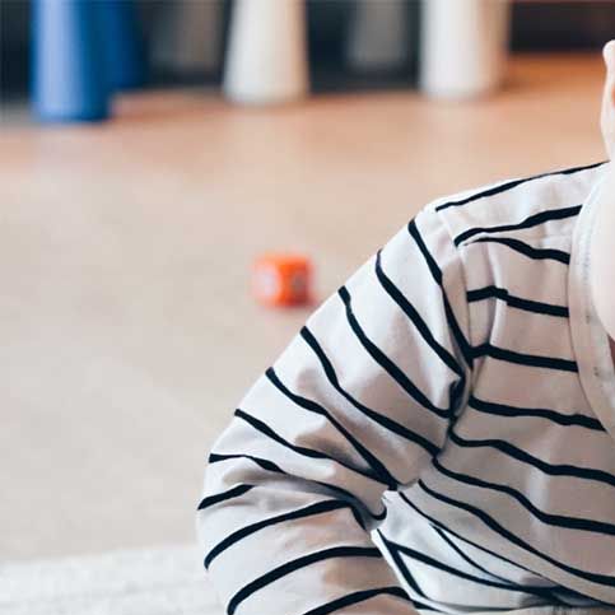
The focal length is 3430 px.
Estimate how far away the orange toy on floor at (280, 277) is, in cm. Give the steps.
Edges: (254, 281), (312, 281)
Real size: about 5.0 cm
Apparent size = 312 - 254 = 58 px
Distance from the camera = focal length * real size / apparent size = 3430 * 5.0 / 58 = 295.7 cm
